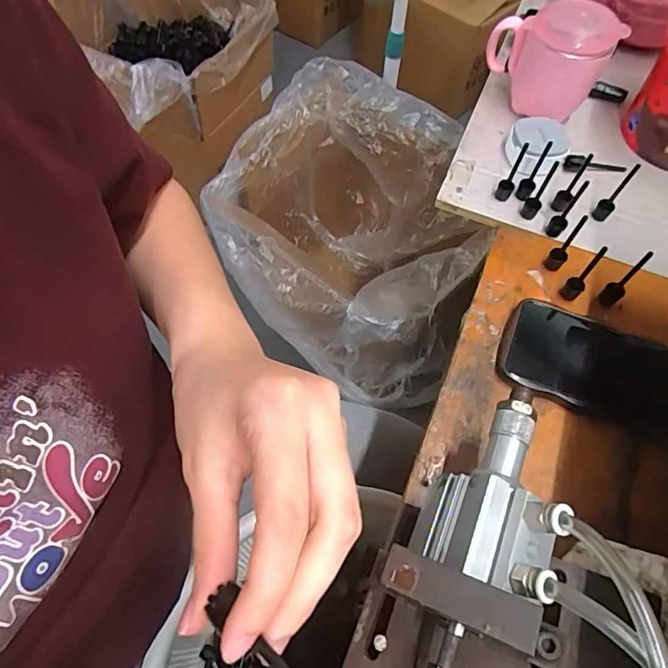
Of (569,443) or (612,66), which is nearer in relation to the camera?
(569,443)

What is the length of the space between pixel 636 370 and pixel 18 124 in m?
0.41

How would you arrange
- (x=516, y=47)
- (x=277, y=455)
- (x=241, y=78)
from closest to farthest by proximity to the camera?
(x=277, y=455) → (x=516, y=47) → (x=241, y=78)

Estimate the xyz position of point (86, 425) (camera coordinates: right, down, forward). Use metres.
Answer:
(-0.118, 0.043, 0.231)

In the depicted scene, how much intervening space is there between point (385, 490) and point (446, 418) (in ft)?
0.59

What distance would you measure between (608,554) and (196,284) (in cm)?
23.8

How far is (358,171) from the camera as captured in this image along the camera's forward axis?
1079 millimetres

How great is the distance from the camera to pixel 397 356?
75.8cm

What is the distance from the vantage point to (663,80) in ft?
1.46

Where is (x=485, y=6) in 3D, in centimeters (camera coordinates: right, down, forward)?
(39.3, -84.8, 125.8)

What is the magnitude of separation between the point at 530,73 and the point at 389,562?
0.48m

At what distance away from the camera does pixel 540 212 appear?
455mm

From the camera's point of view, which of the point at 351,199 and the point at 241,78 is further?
the point at 351,199

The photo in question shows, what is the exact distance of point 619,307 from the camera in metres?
0.41

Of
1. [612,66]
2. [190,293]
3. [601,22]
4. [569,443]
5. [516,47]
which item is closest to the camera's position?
[190,293]

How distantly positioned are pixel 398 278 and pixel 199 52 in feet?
2.60

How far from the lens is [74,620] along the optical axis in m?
0.30

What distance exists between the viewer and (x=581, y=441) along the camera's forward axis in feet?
1.17

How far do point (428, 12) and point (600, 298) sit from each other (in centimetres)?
130.2

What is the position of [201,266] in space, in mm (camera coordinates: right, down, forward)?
(-78, -40, 287)

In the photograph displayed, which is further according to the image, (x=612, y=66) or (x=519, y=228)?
(x=612, y=66)

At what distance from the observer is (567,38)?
43.4cm

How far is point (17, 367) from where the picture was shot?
0.669 ft
